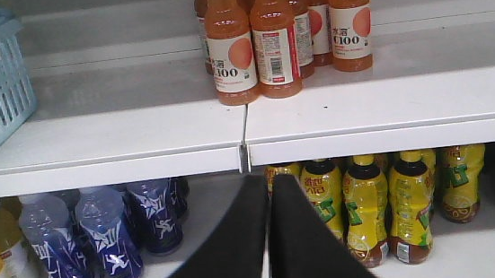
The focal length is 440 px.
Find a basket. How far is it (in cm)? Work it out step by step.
Position in the image: (10, 101)
Edge pixels: (9, 12), (9, 135)
Apparent size = 135 - 12 = 123 px
True size ≈ 18.3 cm
Depth = focal length · true size / apparent size = 440 · 18.3 / 123 = 65.5 cm
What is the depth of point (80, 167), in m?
0.57
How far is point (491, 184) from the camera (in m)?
0.86
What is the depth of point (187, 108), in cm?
67.4
